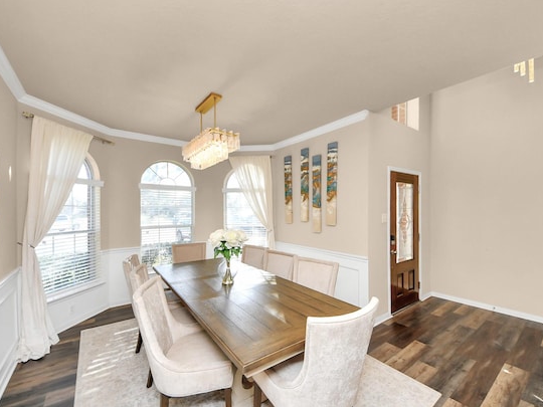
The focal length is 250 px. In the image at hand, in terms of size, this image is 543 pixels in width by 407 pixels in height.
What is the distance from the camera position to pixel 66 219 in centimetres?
339

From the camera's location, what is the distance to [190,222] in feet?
15.1

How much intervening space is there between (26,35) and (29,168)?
5.32 feet

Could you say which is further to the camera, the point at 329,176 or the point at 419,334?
the point at 329,176

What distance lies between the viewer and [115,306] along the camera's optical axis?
3894 mm

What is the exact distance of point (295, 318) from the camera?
165 centimetres

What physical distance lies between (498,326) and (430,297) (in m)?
1.03

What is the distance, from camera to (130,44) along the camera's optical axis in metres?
1.88

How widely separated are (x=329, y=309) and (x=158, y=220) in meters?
3.49

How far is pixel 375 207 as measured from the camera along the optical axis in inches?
125

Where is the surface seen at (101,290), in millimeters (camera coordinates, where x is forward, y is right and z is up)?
(3734, -2440, -1261)

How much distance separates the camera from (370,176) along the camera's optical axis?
311cm

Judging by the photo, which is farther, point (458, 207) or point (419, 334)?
point (458, 207)

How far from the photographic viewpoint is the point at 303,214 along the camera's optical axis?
405cm

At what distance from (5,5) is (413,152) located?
14.4ft

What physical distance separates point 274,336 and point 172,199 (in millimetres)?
3599

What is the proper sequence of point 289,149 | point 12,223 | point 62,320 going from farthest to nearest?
point 289,149 > point 62,320 > point 12,223

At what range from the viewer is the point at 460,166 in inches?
147

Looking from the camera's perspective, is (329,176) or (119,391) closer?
(119,391)

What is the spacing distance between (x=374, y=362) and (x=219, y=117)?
3333 millimetres

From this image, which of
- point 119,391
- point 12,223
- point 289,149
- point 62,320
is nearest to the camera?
point 119,391

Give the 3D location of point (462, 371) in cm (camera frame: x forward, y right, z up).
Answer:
(214, 172, -151)

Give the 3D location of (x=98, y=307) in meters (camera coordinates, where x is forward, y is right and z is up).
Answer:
(3.67, -2.44, -1.47)
